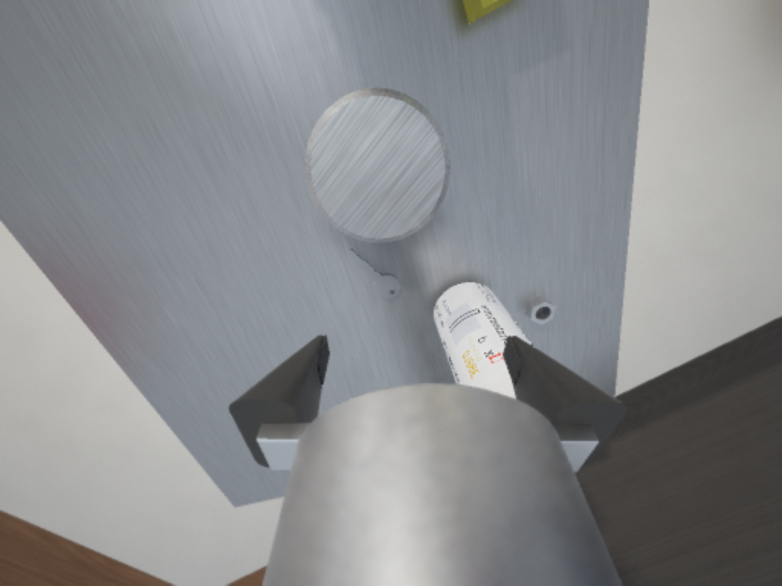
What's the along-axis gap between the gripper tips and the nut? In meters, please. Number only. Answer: 0.110
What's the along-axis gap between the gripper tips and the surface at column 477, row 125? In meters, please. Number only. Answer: 0.134
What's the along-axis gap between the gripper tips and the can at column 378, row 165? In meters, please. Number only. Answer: 0.091
